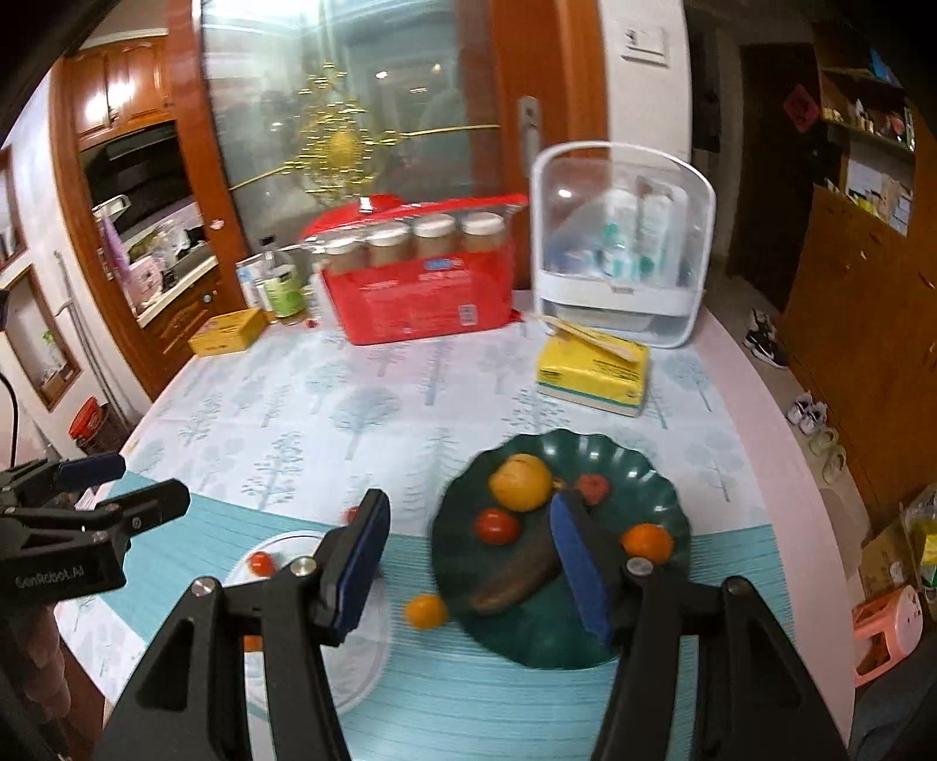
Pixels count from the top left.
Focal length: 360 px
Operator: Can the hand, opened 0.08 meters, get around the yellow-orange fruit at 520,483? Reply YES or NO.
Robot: YES
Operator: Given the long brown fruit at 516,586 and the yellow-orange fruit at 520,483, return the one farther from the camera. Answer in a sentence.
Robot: When the long brown fruit at 516,586 and the yellow-orange fruit at 520,483 are compared by camera distance, the farther is the yellow-orange fruit.
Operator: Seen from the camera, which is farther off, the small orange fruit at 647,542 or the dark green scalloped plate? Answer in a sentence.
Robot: Of the small orange fruit at 647,542 and the dark green scalloped plate, the more distant from the viewpoint is the dark green scalloped plate.
